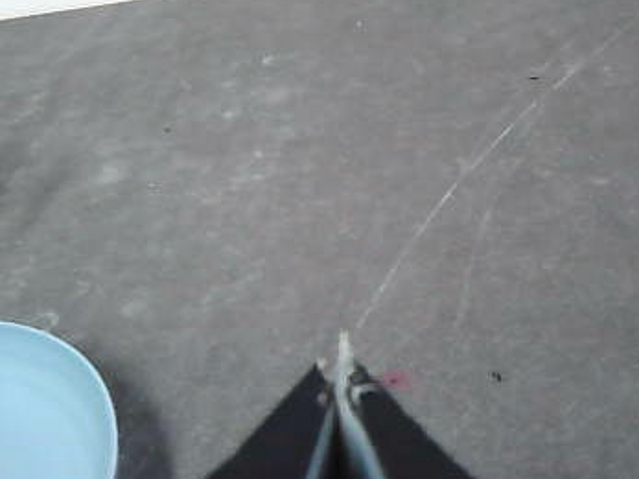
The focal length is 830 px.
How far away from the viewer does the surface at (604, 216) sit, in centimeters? 36.2
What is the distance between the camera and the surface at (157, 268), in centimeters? 38.9
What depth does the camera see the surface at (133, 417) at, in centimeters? 31.1
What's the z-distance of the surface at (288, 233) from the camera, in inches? 15.5
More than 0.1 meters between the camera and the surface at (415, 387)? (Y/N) Y
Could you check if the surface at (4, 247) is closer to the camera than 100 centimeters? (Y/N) Y
